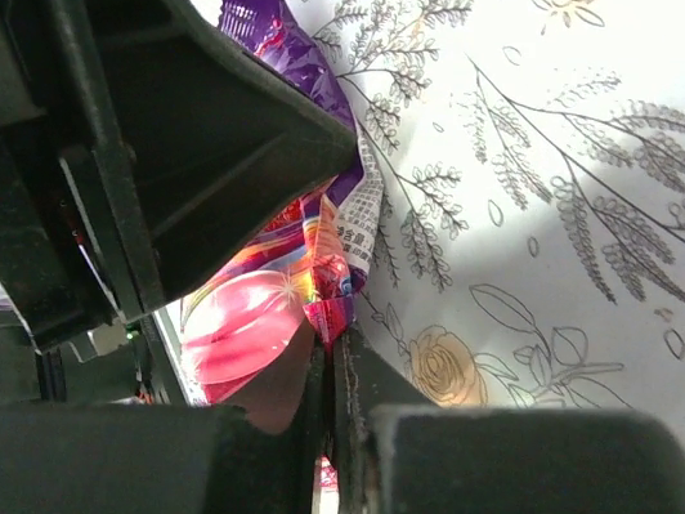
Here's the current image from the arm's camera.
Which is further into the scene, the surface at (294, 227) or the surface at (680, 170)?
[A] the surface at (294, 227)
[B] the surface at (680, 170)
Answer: A
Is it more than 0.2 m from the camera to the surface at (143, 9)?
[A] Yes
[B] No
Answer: B
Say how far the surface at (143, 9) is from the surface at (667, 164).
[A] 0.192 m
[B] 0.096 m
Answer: B
